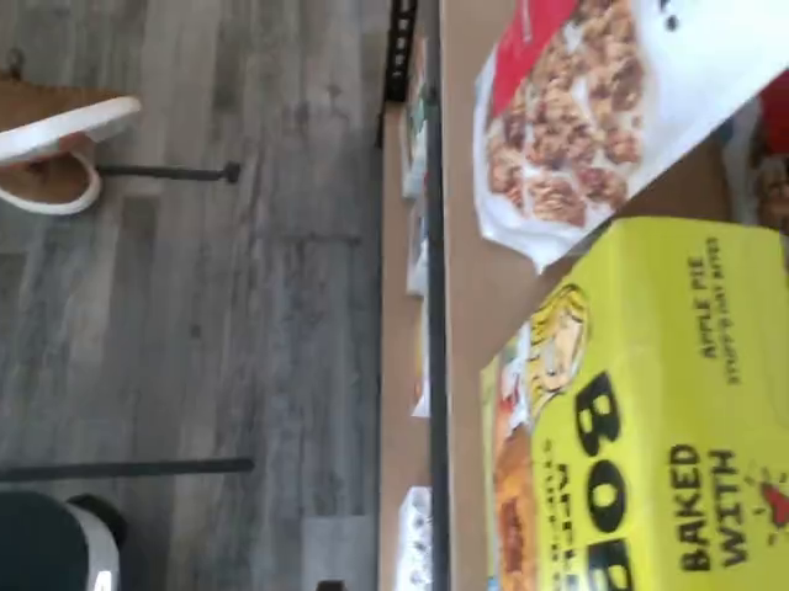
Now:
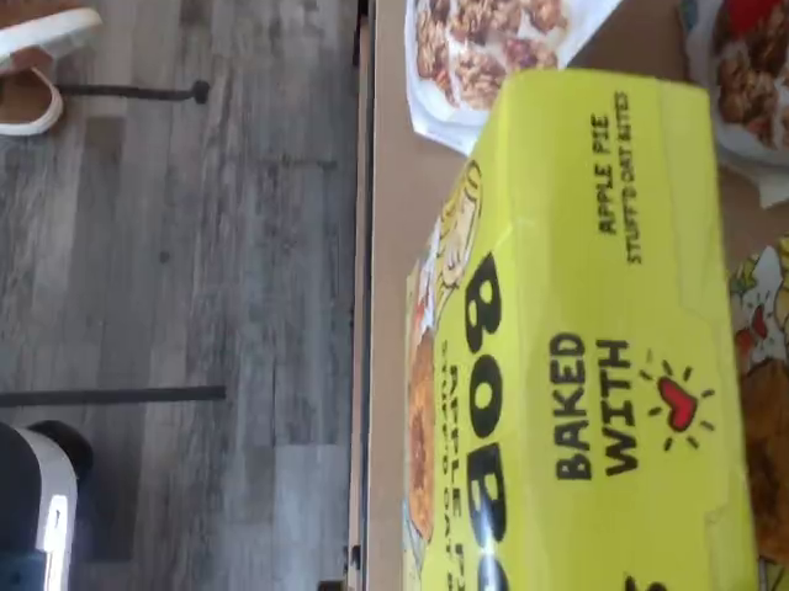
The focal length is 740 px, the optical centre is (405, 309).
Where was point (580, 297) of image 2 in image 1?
[691, 413]
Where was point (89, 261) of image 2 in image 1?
[123, 335]
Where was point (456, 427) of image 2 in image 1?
[569, 520]
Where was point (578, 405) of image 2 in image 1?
[696, 507]
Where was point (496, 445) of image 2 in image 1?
[622, 540]
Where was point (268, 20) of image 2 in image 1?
[295, 105]
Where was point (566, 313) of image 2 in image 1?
[681, 427]
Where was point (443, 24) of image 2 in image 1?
[518, 150]
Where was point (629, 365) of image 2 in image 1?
[736, 471]
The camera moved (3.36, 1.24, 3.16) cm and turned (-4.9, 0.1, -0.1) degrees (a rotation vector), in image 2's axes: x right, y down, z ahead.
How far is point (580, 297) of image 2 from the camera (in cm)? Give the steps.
Same point in image 1: (691, 413)
Lens distortion: small
Without the rotation = (691, 413) rotated by (4.9, -0.1, 0.1) degrees = (687, 350)
Shift in x = 687 - 580 = 107 px
Pixels from centre = 687 - 405 = 282 px
Depth = (focal length × move right - pixels from centre × move ahead) / shift = (740 × 3.36 - 282 × 3.16) / 107 = (2486.4 - 891.12) / 107 = 1595.28 / 107 = 14.9 cm
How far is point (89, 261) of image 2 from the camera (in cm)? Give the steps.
Same point in image 1: (123, 335)
Lens distortion: small
Without the rotation = (123, 335) rotated by (4.9, -0.1, 0.1) degrees = (121, 271)
Shift in x = 121 - 89 = 32 px
Pixels from centre = 121 - 405 = -284 px
Depth = (focal length × move right - pixels from centre × move ahead) / shift = (740 × 3.36 - (-284) × 3.16) / 32 = (2486.4 - (-897.44)) / 32 = 3383.84 / 32 = 105.7 cm
